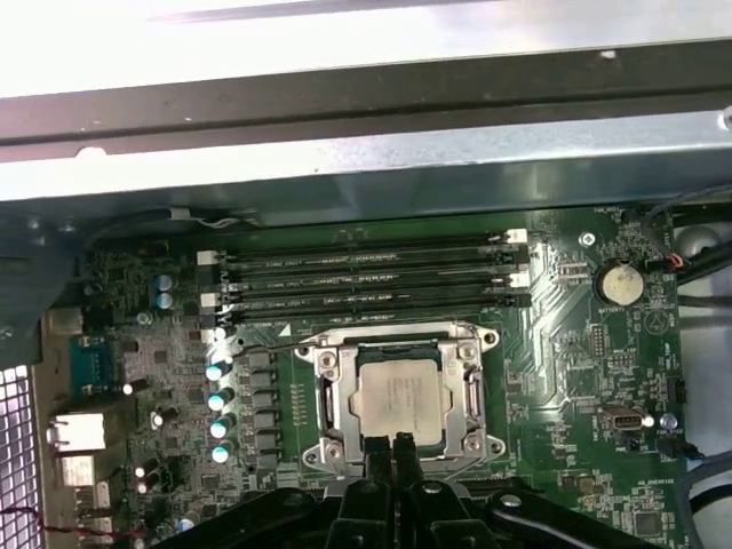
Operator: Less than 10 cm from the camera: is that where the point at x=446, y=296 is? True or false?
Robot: False.
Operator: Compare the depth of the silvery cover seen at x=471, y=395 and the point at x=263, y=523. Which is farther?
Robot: The silvery cover seen at x=471, y=395.
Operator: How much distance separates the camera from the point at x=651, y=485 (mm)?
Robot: About 228 mm.
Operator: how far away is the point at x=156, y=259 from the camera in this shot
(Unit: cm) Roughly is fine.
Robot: About 23 cm.
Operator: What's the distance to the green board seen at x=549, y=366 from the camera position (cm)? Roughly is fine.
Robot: About 23 cm.
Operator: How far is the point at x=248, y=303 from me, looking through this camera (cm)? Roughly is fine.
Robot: About 23 cm.
